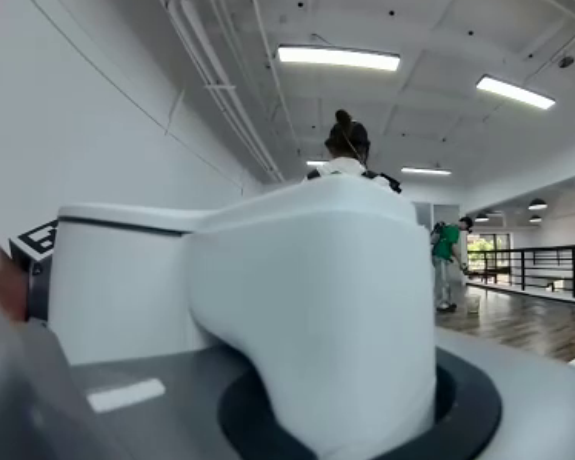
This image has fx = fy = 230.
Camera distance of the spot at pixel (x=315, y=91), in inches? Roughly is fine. 143
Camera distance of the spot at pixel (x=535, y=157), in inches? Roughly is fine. 98
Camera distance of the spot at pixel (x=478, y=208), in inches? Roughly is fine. 172
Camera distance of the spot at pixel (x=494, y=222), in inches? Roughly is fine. 171
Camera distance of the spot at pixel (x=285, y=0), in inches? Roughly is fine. 77
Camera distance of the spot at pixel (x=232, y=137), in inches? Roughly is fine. 165
